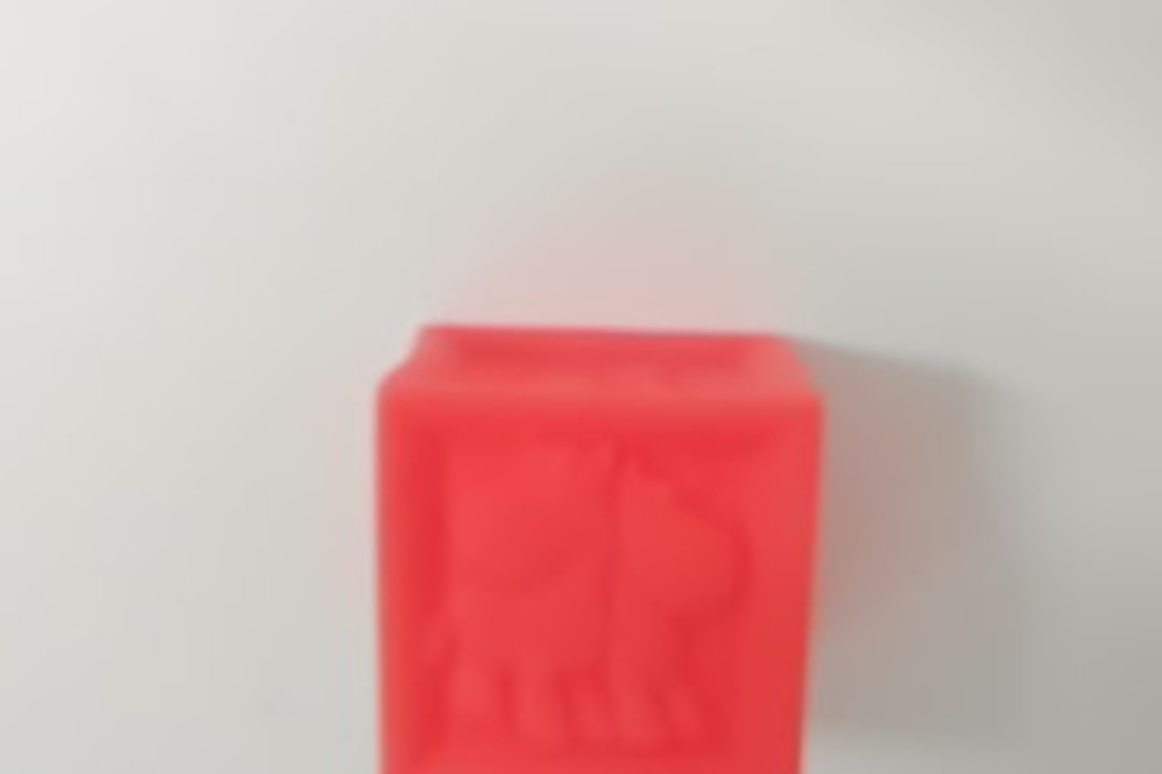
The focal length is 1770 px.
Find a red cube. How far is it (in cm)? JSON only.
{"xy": [593, 495], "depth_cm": 21.2}
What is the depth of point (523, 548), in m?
0.214
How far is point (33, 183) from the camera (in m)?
0.251
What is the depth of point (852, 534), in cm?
26.6
